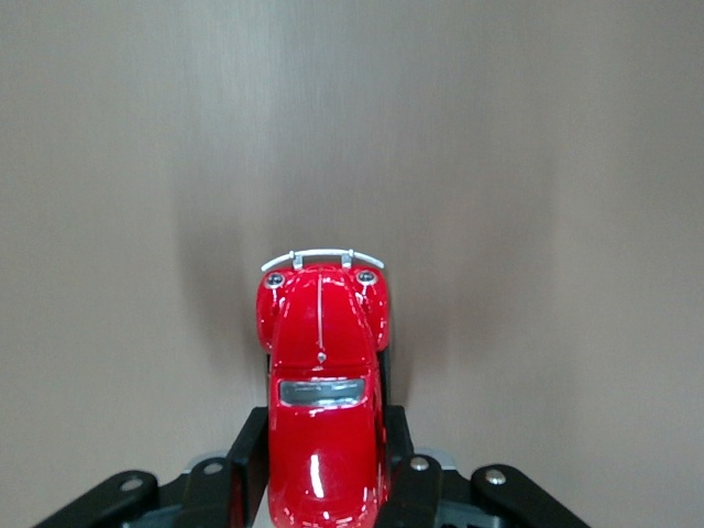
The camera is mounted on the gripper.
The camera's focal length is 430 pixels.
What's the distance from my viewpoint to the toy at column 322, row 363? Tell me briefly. Roughly 0.131 m.
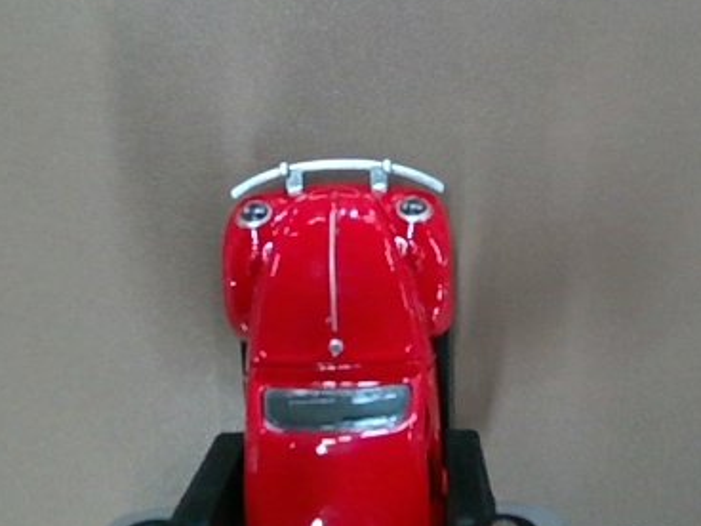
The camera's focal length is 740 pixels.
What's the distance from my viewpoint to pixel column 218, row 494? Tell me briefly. Roughly 0.141 m.
